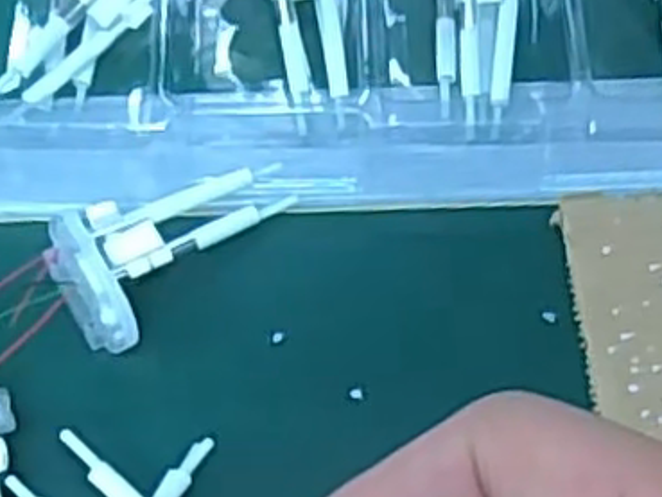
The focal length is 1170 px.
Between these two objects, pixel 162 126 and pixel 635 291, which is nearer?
pixel 635 291

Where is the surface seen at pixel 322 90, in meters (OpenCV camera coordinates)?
(-0.002, -0.045, 0.332)

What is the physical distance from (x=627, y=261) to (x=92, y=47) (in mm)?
162

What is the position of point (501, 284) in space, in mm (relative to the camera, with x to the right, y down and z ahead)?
(45, 9, 307)

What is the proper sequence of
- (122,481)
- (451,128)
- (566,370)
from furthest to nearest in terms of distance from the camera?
(451,128), (566,370), (122,481)

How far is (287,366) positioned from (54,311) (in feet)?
0.201

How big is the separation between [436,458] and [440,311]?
17.0 cm

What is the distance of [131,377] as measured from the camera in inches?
11.73

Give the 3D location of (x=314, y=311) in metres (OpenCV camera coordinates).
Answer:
(-0.004, 0.016, 0.306)

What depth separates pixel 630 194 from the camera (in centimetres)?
31.3

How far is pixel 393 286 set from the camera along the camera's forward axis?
0.309 meters

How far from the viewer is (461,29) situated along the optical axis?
329mm

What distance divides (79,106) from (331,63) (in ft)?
0.239

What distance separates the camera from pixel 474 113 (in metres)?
0.326

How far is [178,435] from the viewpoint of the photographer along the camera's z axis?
28.3 centimetres

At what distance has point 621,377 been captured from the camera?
0.290m

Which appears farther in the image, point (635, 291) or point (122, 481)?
point (635, 291)

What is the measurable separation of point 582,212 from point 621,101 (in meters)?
0.040

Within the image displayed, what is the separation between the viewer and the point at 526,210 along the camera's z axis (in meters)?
0.315

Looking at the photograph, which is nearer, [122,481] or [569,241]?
[122,481]

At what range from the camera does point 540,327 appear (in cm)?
30.1

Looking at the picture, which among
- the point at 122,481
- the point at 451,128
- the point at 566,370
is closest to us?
the point at 122,481

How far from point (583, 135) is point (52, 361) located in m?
0.156
